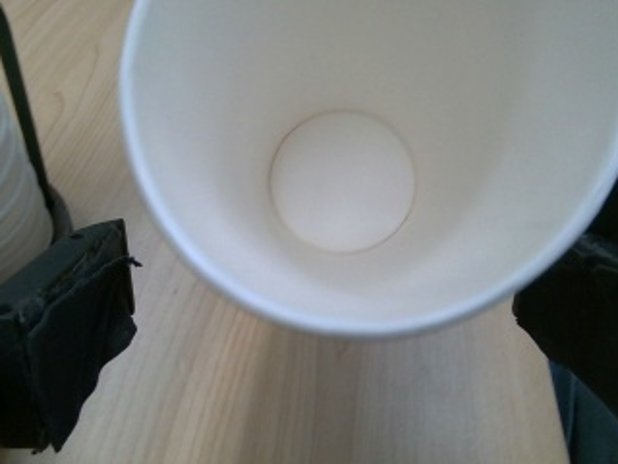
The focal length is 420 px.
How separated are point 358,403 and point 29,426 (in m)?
0.178

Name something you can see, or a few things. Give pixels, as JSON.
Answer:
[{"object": "empty cup", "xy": [344, 182]}]

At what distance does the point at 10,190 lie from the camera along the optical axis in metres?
0.166

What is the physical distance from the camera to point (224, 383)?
204mm

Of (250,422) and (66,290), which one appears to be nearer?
(66,290)

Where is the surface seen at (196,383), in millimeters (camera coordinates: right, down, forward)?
(-55, 74, 200)

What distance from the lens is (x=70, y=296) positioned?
0.220 feet

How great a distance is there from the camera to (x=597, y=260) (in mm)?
73

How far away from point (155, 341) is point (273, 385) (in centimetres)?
6.4

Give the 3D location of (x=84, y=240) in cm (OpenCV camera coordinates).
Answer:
(-4.4, 0.2, 7.9)

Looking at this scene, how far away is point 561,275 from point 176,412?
0.173 metres

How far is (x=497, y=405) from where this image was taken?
0.770 feet

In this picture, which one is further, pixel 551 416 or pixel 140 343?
pixel 551 416

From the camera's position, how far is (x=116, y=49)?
1.086 ft

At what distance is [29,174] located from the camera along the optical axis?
0.608 feet

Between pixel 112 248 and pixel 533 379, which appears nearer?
pixel 112 248

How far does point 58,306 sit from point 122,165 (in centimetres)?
22.2

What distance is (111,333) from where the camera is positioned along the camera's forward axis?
0.260 ft
